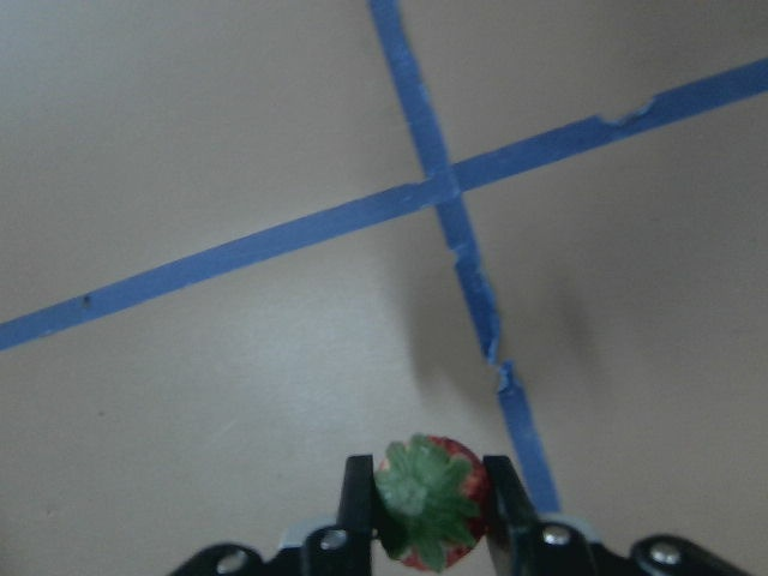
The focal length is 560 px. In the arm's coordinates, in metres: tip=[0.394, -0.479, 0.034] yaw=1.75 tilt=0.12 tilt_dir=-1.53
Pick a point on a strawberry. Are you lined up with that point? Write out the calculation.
Strawberry: pixel (433, 486)
Spot straight below the gripper: (427, 490)
Gap right in the image ≈ 0.003 m
Gap up in the image ≈ 0.012 m
Image right, in the arm's axes = (cos(yaw), sin(yaw)) = (cos(1.75), sin(1.75)) = (-0.178, 0.984)
Image up, in the arm's axes = (-sin(yaw), cos(yaw)) = (-0.984, -0.178)
Move = gap right * image right + gap up * image up = 0.003 * (-0.178, 0.984) + 0.012 * (-0.984, -0.178) = (-0.012, 0.001) m
New position = tip + move = (0.394, -0.479) + (-0.012, 0.001) = (0.382, -0.478) m
Length of the move = sqrt((-0.012)^2 + 0.001^2) = 0.012 m
Lined up (within 0.02 m)? 0.012 < 0.02, so yes
